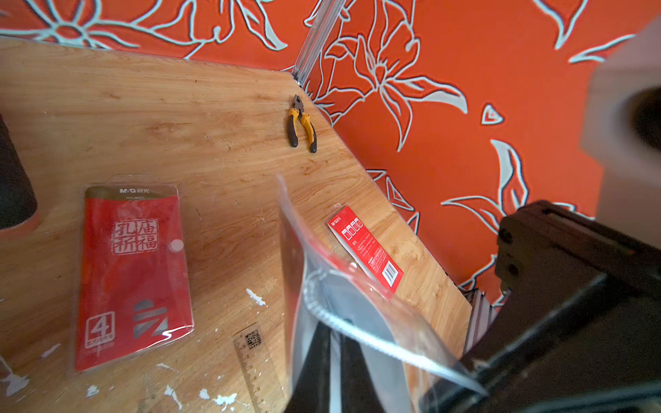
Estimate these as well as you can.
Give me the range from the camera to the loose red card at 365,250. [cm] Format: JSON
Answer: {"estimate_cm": 40.9}
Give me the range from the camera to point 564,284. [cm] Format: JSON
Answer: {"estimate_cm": 8.7}
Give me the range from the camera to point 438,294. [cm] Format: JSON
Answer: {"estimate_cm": 47.0}
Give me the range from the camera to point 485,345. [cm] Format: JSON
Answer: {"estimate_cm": 8.4}
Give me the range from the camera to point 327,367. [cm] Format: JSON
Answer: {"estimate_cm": 7.2}
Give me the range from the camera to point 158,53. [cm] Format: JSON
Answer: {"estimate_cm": 41.2}
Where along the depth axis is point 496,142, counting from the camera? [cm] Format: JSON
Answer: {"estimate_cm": 46.8}
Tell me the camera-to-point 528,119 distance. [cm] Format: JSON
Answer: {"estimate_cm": 43.1}
